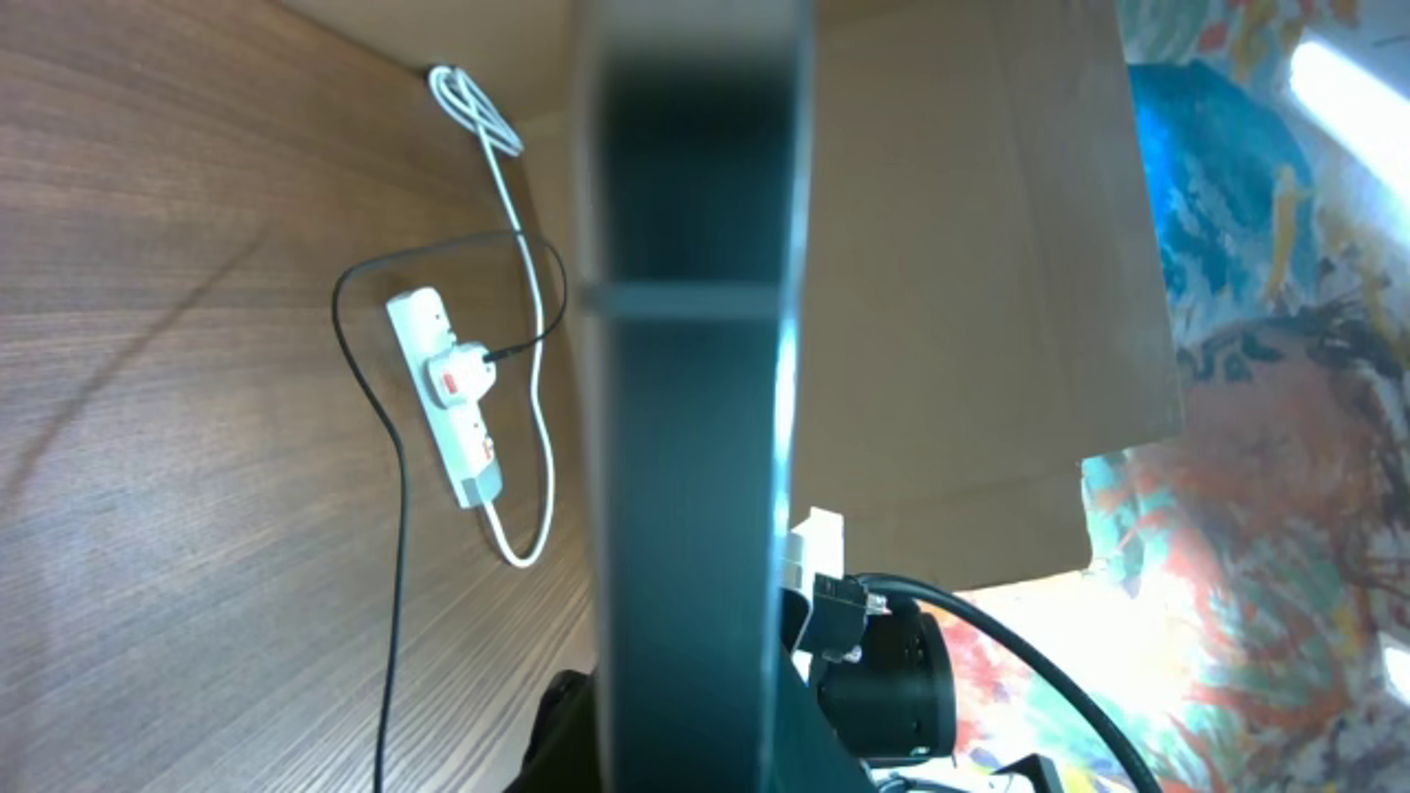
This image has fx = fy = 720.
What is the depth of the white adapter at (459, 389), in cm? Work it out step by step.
Actual size ≈ 20.5 cm
Edges: (423, 289), (497, 496)
Size in the image = √((497 - 423)² + (496 - 289)²) = 220 px
Distance from the camera = focal length × actual size / size in the image = 720 × 20.5 / 220 = 67.1 cm
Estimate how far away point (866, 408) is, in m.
0.98
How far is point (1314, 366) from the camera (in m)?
2.28
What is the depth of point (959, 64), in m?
0.91
